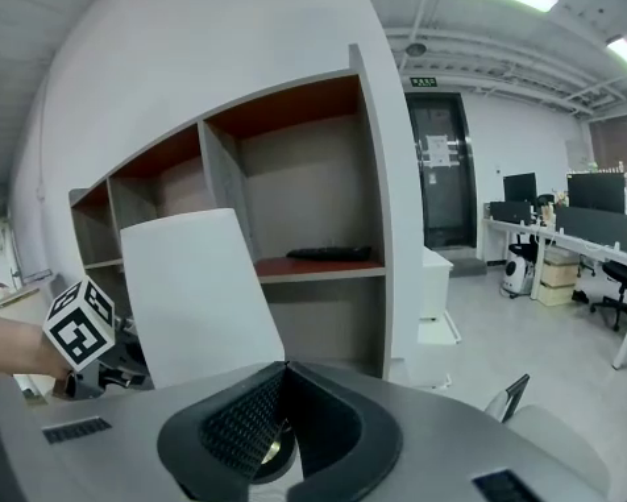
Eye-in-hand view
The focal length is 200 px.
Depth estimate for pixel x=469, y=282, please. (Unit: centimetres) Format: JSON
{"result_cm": 237.6}

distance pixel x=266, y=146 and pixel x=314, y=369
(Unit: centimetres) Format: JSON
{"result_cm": 41.6}

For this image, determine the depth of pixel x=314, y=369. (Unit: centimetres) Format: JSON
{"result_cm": 9.3}

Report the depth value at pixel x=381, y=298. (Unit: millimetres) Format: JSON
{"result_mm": 352}

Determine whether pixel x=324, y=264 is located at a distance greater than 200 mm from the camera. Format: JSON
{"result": true}

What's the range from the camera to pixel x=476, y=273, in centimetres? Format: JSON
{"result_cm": 259.5}

